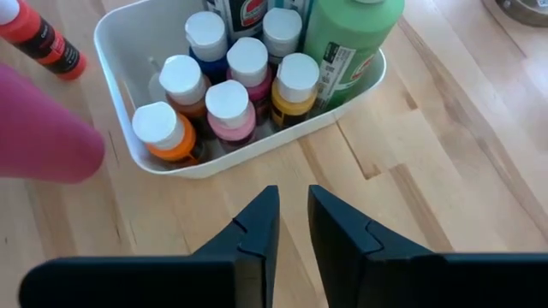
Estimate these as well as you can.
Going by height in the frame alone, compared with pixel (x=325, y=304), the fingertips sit higher.
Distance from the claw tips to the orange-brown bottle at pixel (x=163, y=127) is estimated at 4.0 inches.
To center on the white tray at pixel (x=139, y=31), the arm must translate left.
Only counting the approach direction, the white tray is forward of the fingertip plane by 6.2 inches.
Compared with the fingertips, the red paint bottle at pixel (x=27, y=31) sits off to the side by 8.2 inches left.
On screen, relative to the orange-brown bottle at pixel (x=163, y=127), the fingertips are lower.
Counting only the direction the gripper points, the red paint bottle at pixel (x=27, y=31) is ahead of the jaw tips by 5.8 inches.
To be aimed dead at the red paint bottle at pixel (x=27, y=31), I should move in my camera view up.
